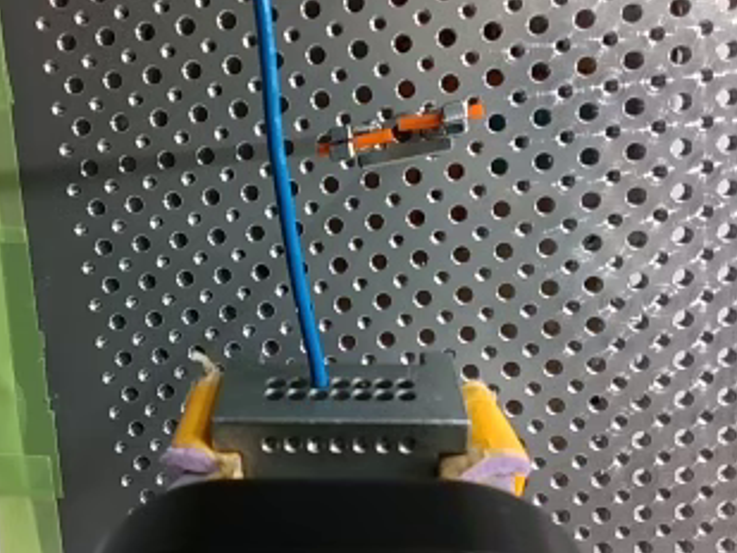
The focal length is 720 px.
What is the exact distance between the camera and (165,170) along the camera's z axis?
1.160 feet

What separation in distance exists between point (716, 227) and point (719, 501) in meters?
0.138

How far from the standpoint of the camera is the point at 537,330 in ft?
1.165

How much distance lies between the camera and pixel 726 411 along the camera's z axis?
35.7 cm

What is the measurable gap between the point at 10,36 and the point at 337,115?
165 mm

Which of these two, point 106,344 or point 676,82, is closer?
point 676,82

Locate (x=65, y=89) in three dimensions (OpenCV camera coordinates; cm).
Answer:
(-14.9, -9.2, 35.0)

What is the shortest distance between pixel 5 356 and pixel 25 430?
4.3 cm

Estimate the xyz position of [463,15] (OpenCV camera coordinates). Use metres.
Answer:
(0.043, -0.118, 0.332)

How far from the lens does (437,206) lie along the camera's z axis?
0.347m

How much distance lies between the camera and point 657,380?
360 millimetres

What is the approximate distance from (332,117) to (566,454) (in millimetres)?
204

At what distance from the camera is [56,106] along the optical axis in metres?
0.354

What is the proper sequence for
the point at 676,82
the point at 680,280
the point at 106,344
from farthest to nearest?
the point at 106,344 → the point at 680,280 → the point at 676,82

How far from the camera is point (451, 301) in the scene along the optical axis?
0.355 m

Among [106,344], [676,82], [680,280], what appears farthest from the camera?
[106,344]

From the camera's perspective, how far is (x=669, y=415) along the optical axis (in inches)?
14.19

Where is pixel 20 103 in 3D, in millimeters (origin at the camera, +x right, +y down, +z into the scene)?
(-173, -86, 353)

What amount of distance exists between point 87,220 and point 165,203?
0.140 ft

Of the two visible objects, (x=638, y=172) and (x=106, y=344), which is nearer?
(x=638, y=172)

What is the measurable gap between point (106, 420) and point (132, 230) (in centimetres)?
10.7

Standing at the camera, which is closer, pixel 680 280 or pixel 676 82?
pixel 676 82

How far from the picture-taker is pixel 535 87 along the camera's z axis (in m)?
0.334
